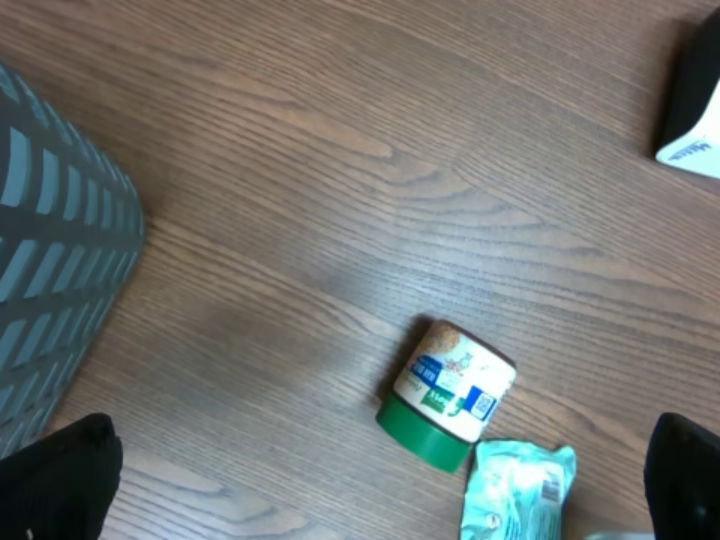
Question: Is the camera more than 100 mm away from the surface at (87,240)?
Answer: yes

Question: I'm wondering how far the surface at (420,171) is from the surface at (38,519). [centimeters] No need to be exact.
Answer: Just about 34 cm.

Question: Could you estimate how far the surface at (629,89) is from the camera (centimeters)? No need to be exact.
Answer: It's 39 cm away.

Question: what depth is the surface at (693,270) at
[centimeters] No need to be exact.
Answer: That's 40 cm.

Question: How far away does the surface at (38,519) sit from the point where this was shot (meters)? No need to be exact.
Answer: Roughly 0.07 m.

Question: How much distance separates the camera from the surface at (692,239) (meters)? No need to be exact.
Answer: About 0.40 m from the camera.

